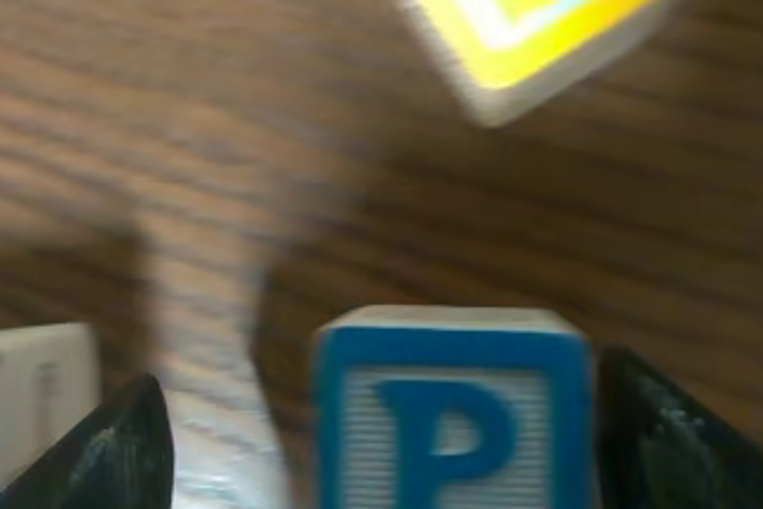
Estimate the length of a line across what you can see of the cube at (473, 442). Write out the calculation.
Real span ≈ 3.0 cm
Endpoints: (318, 442), (590, 442)
Span in the image = 590 − 318 = 272 px
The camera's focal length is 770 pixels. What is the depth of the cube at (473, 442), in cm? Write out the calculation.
Depth = focal length × real span ÷ span in the image = 770 × 3.0 ÷ 272 = 8.5 cm
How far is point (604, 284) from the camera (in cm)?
11.3
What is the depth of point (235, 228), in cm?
12.1
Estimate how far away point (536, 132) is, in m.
0.117
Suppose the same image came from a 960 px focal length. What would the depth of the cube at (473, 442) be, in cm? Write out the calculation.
Depth = focal length × real span ÷ span in the image = 960 × 3.0 ÷ 272 = 10.6 cm
